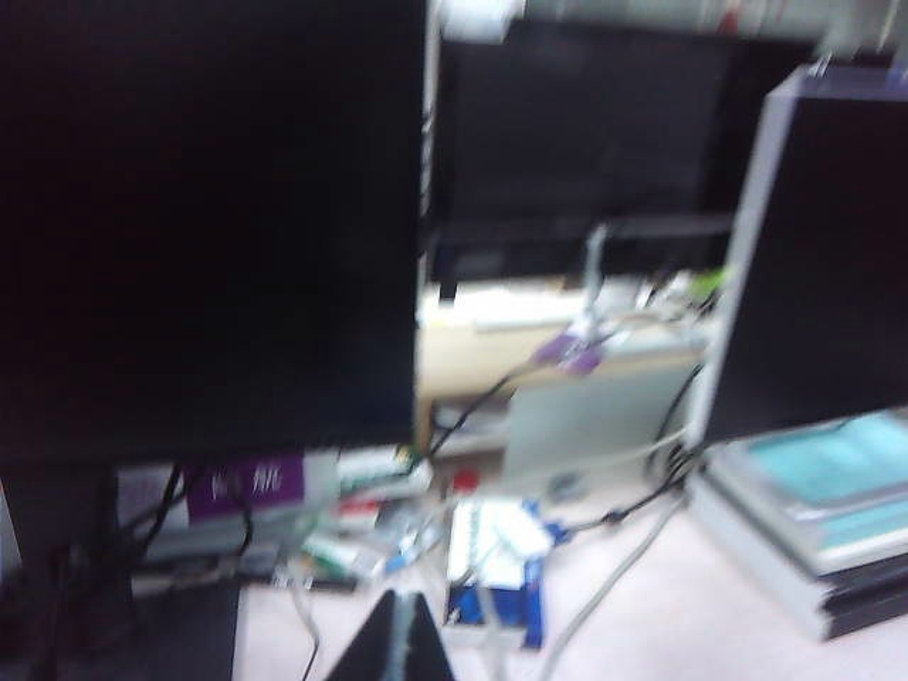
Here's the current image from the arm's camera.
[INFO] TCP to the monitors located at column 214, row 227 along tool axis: 29.0 cm
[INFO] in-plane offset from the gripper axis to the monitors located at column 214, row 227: 13.8 cm left, 4.3 cm down
